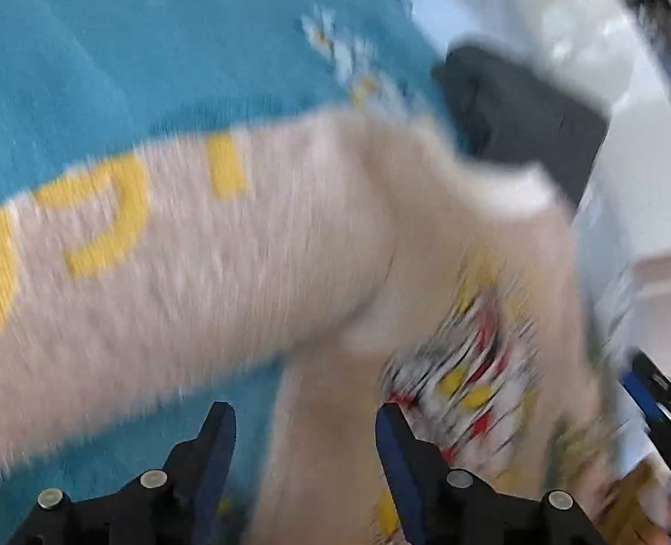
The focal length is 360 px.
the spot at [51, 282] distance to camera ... 10.5 centimetres
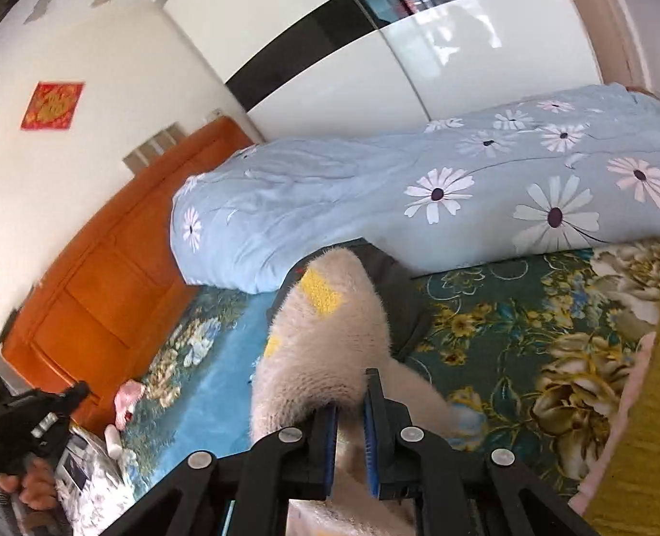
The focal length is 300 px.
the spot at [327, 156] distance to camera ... 108.0 centimetres
